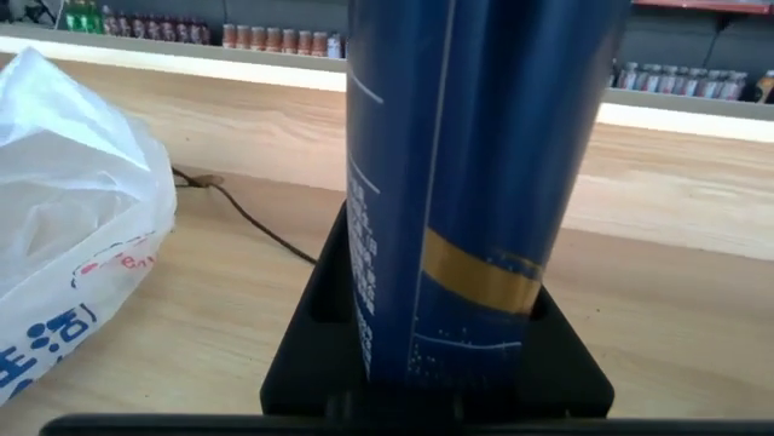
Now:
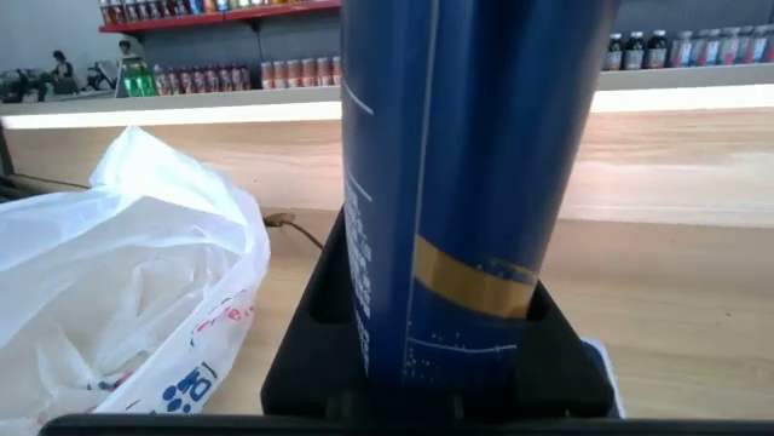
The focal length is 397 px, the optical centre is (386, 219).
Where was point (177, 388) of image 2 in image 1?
[46, 326]
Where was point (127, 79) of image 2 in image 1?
[70, 15]
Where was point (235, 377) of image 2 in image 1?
[120, 325]
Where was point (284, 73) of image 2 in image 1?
[247, 38]
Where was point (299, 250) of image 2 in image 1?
[221, 213]
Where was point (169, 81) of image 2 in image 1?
[119, 26]
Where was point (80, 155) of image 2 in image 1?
out of view
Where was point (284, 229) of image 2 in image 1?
[210, 191]
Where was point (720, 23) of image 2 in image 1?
[662, 61]
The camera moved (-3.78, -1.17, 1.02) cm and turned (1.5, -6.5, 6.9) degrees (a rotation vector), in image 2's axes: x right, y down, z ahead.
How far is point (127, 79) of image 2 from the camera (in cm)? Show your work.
In image 1: (70, 15)
Lens distortion: small
Corrected for the turn = (70, 15) rotated by (-1.5, 6.5, -6.9) degrees = (122, 77)
Shift in x = 122 − 127 = -5 px, too small to triangulate
Depth ≈ 192.9 cm
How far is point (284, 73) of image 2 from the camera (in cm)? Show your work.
In image 1: (247, 38)
Lens distortion: small
Corrected for the turn = (247, 38) rotated by (-1.5, 6.5, -6.9) degrees = (278, 71)
Shift in x = 278 − 284 = -6 px, too small to triangulate
Depth ≈ 193.4 cm
